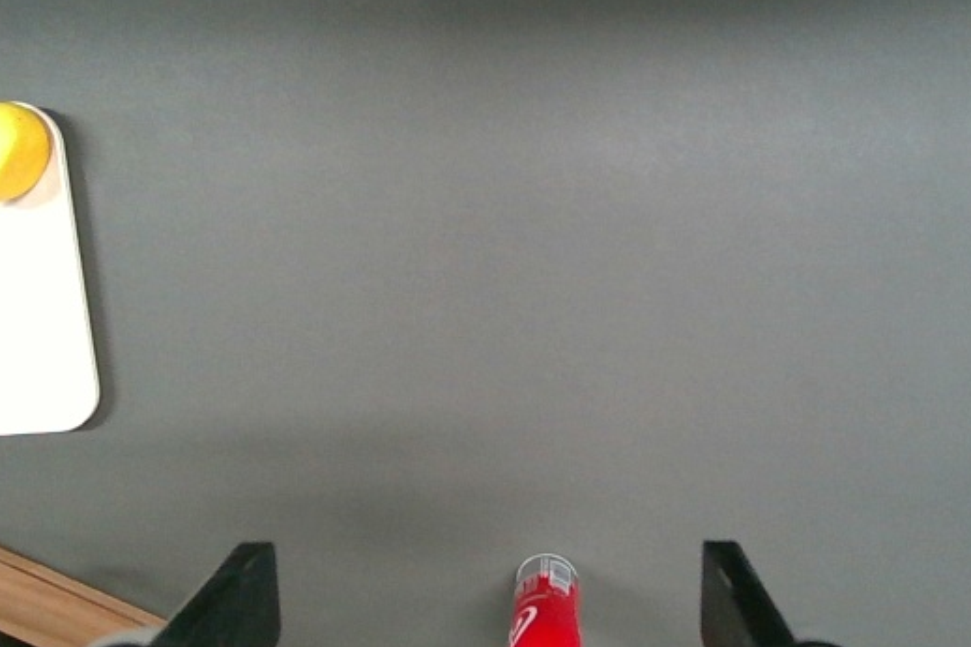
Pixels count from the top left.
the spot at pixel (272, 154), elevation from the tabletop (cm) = 0.0
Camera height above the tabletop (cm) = 57.7
